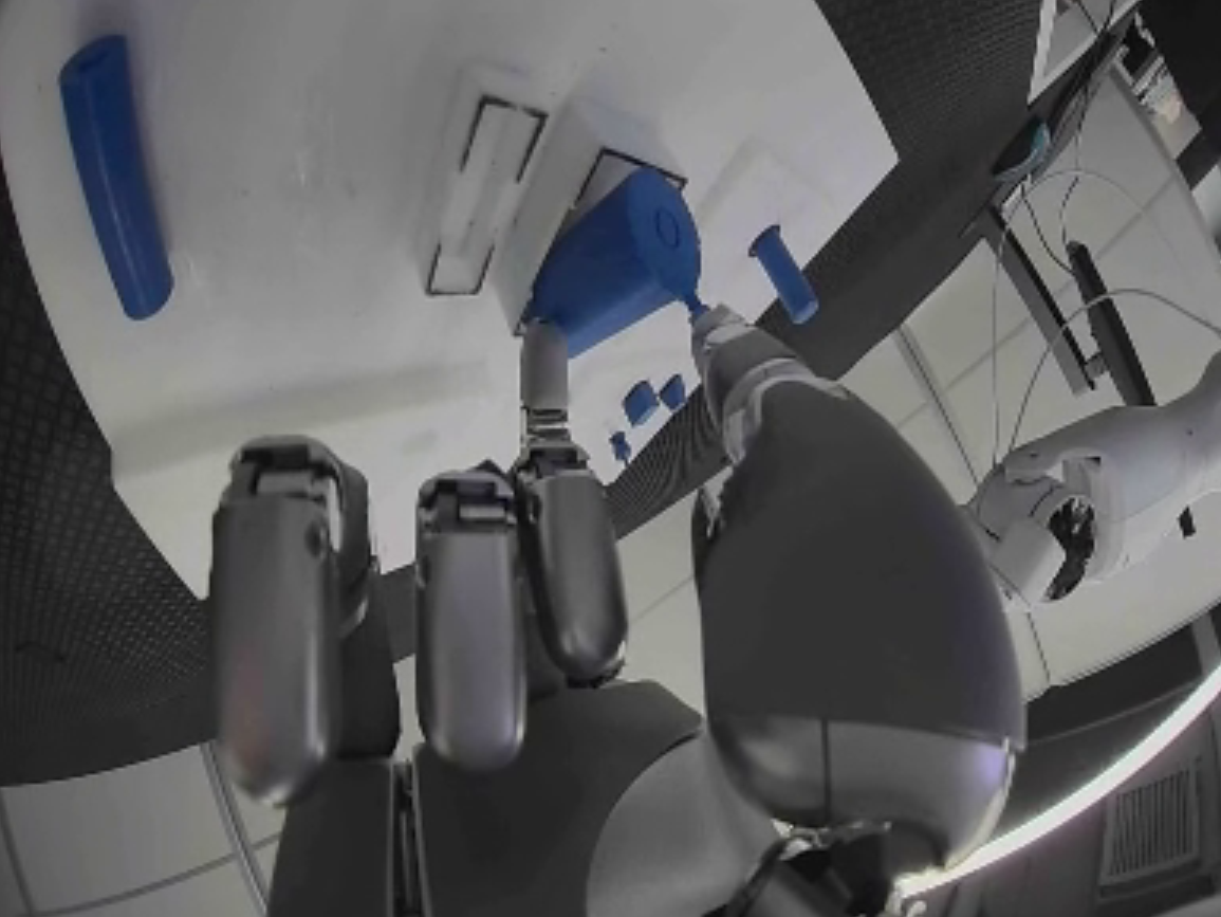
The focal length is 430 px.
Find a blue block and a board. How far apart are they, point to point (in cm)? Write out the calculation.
Blue block: at (613, 268), depth ≈ 11.9 cm
Board: at (486, 195), depth ≈ 10.5 cm
Offset across the image ≈ 3.7 cm
Depth offset = 11.9 - 10.5 = 1.4 cm
Total distance = √(offset across the image² + depth offset²) = √(3.7² + 1.4²) = 4.0 cm
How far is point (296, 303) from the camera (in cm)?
10.2
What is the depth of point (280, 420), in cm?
12.7
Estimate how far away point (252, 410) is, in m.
0.115
